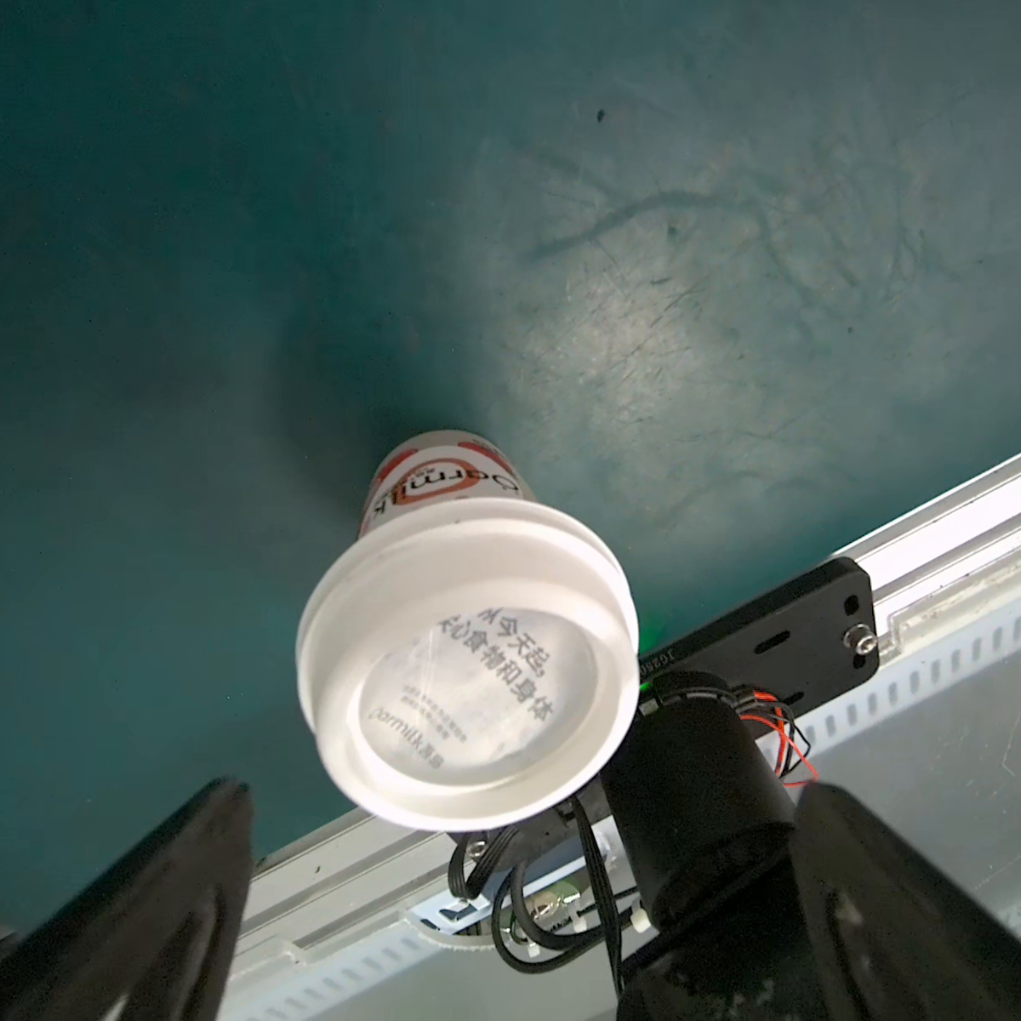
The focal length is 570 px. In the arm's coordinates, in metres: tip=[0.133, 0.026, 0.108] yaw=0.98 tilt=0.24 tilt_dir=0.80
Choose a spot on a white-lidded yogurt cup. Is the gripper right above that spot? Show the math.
White-lidded yogurt cup: pixel (469, 622)
Going straight down, the gripper lands at: (504, 724)
Error right in the picture ~ -0.006 m
Error up in the picture ~ 0.026 m
Picture right, in the arm's axes = (cos(yaw), sin(yaw)) = (cos(0.98), sin(0.98)) = (0.557, 0.830)
Picture up, in the arm's axes = (-sin(yaw), cos(yaw)) = (-0.830, 0.557)
Move = error right * picture right + error up * picture up = -0.006 * (0.557, 0.830) + 0.026 * (-0.830, 0.557) = (-0.025, 0.010) m
Goal = tip + move = (0.133, 0.026) + (-0.025, 0.010) = (0.108, 0.036) m
Length of the move = sqrt((-0.025)**2 + 0.010**2) = 0.027 m
Lined up (within 0.02 m)? 0.027 >= 0.02, so no
